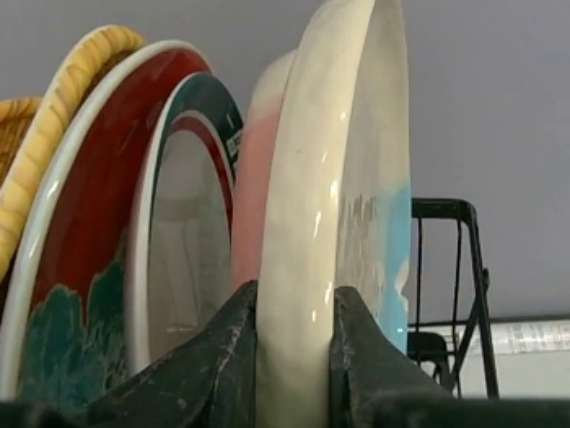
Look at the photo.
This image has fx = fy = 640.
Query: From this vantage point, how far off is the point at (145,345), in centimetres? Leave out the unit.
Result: 20.1
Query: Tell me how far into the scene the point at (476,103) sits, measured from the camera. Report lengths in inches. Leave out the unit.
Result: 15.9
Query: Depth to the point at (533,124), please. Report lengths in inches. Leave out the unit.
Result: 16.4
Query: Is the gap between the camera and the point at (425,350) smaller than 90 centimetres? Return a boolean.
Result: true
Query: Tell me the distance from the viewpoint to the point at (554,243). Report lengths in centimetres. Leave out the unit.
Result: 51.7
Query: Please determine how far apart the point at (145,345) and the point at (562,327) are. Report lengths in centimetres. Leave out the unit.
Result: 50.2
